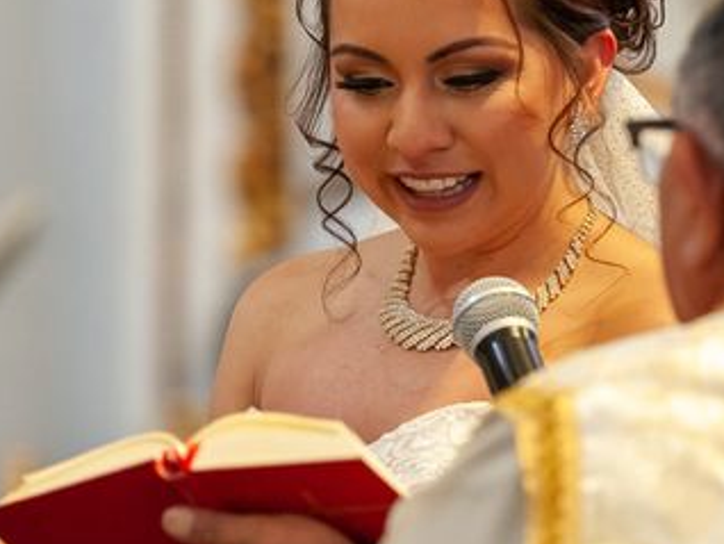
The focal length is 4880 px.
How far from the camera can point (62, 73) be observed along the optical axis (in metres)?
17.4

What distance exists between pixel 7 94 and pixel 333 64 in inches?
471

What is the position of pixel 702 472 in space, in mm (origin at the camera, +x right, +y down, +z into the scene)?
(292, 172, 4193)

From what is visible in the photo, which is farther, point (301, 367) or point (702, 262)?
point (301, 367)

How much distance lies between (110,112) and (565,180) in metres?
10.9

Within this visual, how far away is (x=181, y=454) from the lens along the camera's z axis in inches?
184

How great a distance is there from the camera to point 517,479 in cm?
418

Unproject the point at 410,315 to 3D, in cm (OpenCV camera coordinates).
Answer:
(6, 5, 601)

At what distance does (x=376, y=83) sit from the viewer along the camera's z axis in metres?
5.80

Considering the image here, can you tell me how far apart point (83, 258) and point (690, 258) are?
41.6ft

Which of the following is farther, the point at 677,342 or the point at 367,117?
the point at 367,117

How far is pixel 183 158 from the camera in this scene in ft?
54.4

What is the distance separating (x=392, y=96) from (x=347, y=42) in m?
0.08

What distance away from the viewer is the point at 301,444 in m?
4.52

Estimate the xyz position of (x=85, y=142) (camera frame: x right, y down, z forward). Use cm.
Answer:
(-97, -45, 1709)

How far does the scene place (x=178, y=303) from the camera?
1648 centimetres

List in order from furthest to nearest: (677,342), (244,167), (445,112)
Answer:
(244,167) → (445,112) → (677,342)

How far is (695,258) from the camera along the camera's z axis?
4.39 metres

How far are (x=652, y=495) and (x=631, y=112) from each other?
2.06 metres

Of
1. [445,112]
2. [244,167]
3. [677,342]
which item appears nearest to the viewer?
[677,342]

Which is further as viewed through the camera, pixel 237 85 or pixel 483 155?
pixel 237 85

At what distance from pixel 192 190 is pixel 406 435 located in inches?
430

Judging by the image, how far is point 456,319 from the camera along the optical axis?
196 inches
